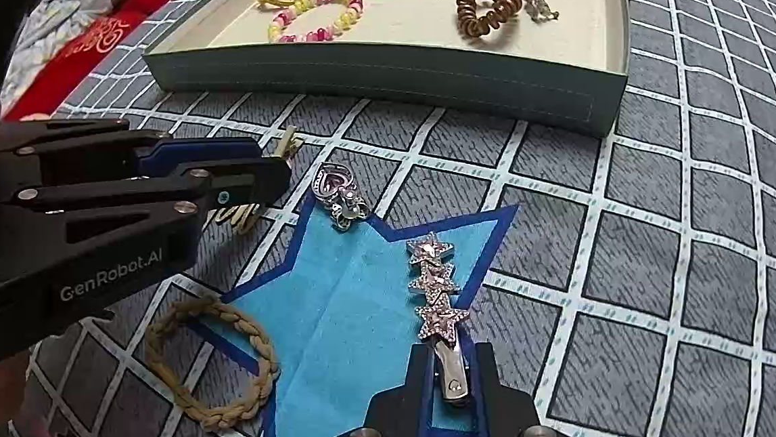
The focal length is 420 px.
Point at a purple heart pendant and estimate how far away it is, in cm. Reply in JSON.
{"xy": [340, 191], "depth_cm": 16.3}
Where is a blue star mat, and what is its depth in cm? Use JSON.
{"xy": [350, 320], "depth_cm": 14.0}
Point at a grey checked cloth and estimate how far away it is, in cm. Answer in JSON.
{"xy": [728, 265], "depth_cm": 13.9}
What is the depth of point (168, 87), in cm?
22.1
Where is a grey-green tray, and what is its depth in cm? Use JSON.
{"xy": [391, 82], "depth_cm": 18.3}
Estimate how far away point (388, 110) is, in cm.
18.9
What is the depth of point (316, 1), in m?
0.249
